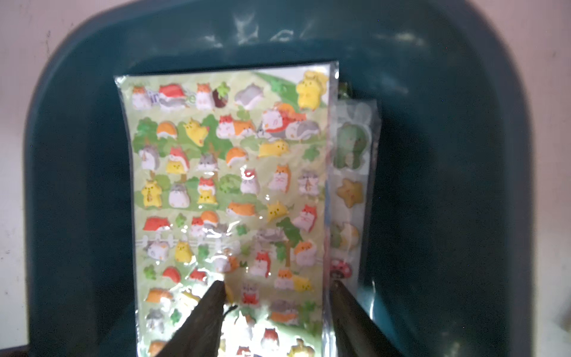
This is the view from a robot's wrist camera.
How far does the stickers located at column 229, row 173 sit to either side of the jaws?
left by 2.4 centimetres

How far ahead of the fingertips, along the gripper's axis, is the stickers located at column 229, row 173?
2.7 centimetres

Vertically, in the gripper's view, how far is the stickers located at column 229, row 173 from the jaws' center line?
up by 4.6 centimetres

